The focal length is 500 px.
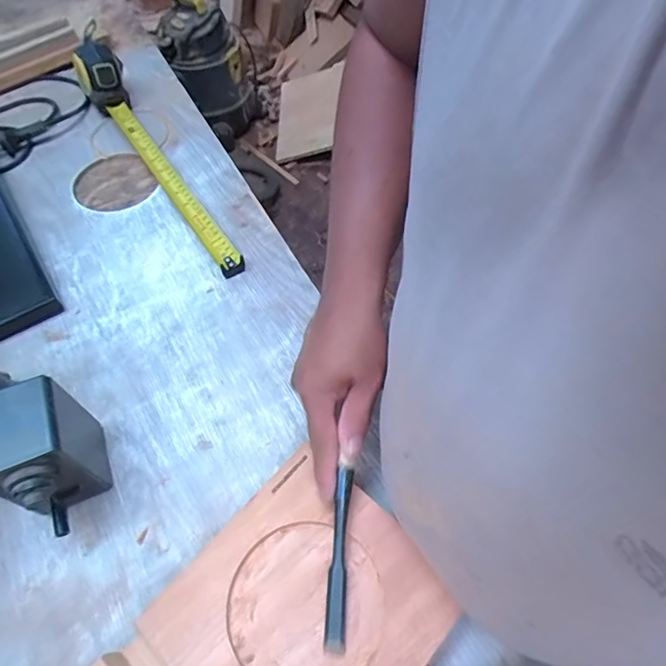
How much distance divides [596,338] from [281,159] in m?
1.958

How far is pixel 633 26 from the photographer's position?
142 millimetres

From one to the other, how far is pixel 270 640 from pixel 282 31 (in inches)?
107.53

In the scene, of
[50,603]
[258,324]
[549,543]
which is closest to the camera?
[549,543]

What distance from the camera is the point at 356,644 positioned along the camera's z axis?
0.350 metres

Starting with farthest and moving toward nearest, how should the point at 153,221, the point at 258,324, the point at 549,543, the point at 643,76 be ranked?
the point at 153,221, the point at 258,324, the point at 549,543, the point at 643,76

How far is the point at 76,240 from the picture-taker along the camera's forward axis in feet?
1.943

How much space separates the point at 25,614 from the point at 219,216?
0.439 m

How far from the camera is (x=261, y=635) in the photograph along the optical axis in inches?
13.94

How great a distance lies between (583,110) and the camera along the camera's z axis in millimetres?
155

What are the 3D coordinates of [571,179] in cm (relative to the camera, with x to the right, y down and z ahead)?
(7.9, -5.1, 16.4)

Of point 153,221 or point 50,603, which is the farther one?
point 153,221

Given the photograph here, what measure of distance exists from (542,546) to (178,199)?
0.557 meters

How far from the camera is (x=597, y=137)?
15.5 centimetres

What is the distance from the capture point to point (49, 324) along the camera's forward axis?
1.732 feet

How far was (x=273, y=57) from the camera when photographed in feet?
7.762

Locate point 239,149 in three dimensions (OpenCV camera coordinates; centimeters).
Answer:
(-38.7, -75.4, 204.1)

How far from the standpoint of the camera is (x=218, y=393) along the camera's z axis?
48.6 centimetres

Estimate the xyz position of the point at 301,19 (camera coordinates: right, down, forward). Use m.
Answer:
(-0.152, -1.514, 2.392)

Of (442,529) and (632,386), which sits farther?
(442,529)

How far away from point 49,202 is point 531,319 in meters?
0.644

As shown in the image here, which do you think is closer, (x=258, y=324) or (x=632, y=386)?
(x=632, y=386)

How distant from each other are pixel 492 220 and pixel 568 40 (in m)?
0.060
